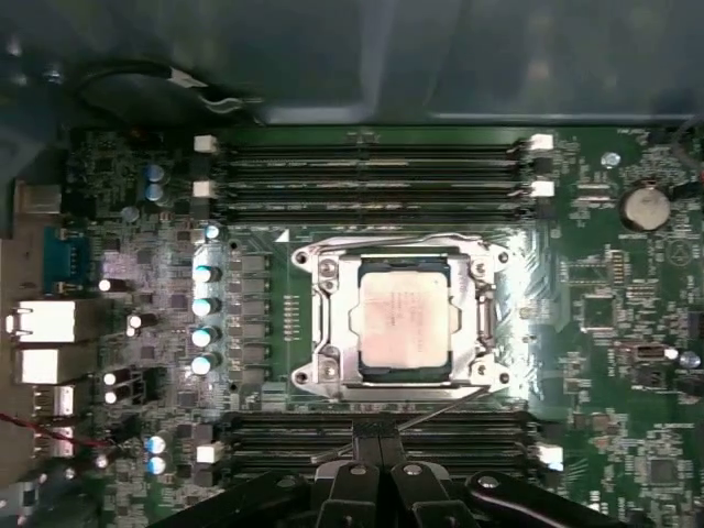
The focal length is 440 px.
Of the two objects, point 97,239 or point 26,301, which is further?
point 97,239

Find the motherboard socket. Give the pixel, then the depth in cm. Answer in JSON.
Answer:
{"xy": [327, 319], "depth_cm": 19.9}

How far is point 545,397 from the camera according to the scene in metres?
0.202

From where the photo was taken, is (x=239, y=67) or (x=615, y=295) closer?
(x=239, y=67)

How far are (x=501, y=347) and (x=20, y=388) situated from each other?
209 millimetres

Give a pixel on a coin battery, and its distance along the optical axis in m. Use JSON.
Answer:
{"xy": [646, 205], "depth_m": 0.199}

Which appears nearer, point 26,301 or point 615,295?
point 26,301

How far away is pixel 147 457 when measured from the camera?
0.661 ft

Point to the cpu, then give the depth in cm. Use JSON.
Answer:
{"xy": [402, 321], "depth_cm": 19.6}

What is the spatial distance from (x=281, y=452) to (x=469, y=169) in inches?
6.17

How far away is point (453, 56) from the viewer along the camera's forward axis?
149 millimetres

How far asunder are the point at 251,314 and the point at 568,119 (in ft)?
0.568

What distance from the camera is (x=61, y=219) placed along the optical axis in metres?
0.200

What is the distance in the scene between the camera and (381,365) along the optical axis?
0.196m

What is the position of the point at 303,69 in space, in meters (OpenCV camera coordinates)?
(-0.017, -0.073, 0.161)

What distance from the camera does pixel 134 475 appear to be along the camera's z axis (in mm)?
202

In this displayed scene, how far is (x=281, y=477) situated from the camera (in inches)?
4.15

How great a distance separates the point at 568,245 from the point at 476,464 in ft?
0.360

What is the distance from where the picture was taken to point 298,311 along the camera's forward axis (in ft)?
0.667

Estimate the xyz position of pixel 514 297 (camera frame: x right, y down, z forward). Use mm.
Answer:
(77, 14, 204)
